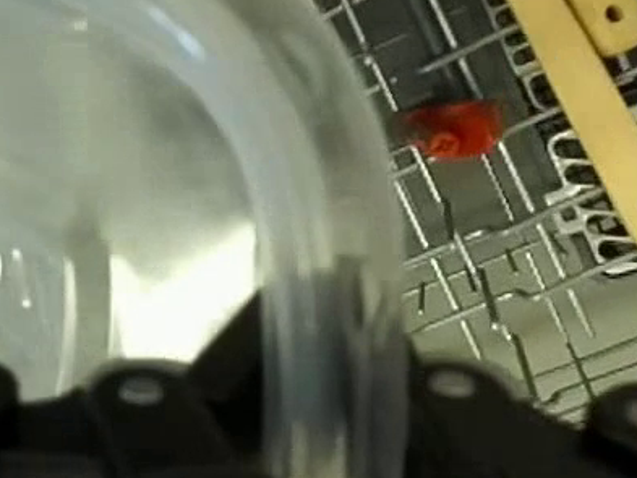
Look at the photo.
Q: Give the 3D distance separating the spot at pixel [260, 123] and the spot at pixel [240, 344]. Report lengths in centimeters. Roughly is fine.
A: 3 cm
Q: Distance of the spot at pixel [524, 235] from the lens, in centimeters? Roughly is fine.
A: 57 cm
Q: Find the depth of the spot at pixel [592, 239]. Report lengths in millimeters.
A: 564 mm
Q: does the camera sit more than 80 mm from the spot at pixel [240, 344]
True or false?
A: true
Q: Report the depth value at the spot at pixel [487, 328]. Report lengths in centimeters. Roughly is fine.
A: 59 cm
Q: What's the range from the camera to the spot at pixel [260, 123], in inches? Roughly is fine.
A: 6 in
